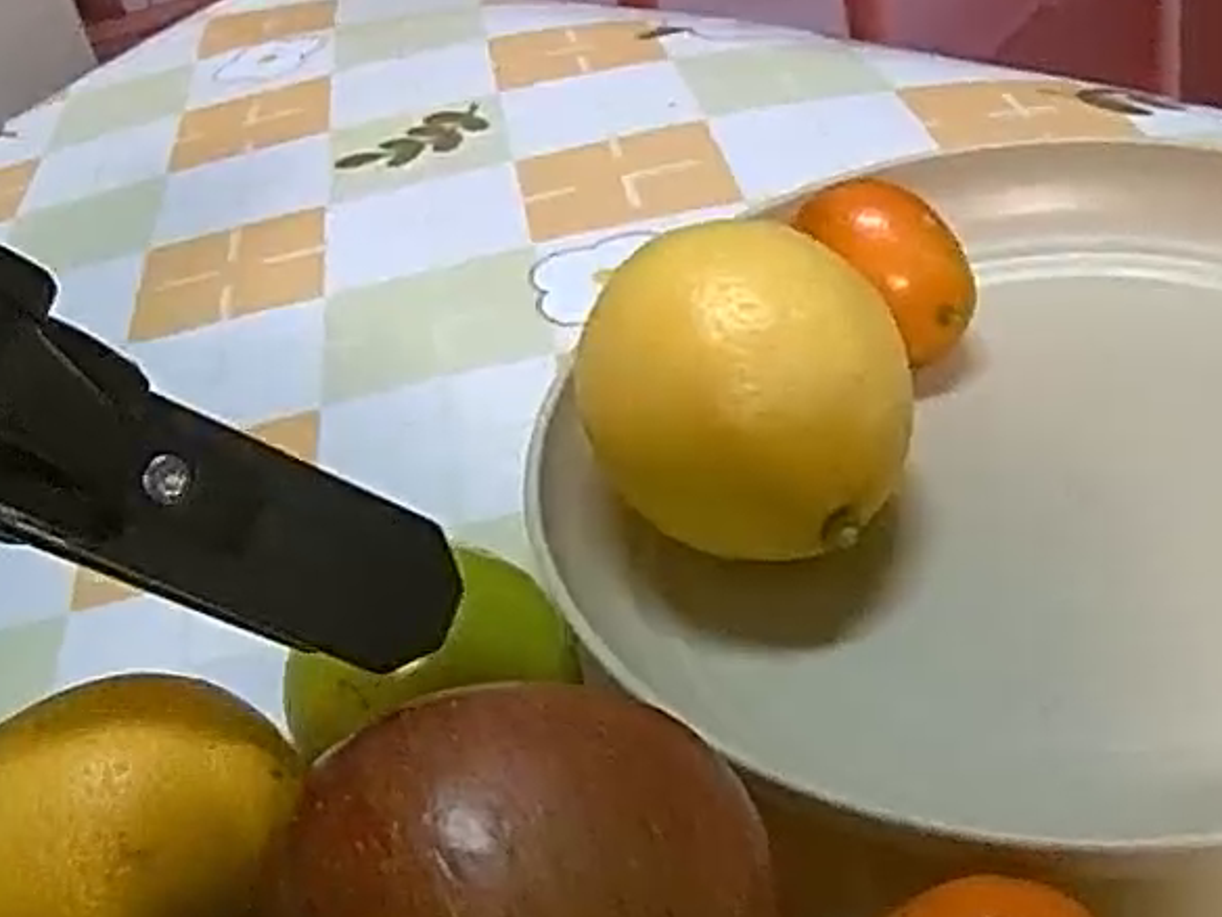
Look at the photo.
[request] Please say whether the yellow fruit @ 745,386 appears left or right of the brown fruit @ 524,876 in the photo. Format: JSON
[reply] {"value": "right"}
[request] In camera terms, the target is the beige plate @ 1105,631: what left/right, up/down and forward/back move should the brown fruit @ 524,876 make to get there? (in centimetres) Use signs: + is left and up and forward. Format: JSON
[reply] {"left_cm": -9.4, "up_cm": 2.2, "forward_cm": 10.3}
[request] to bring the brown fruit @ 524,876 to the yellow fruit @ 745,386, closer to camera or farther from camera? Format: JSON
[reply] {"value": "farther"}
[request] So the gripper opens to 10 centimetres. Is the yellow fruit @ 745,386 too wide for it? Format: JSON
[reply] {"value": false}
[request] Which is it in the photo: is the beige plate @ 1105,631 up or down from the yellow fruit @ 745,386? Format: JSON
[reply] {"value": "down"}
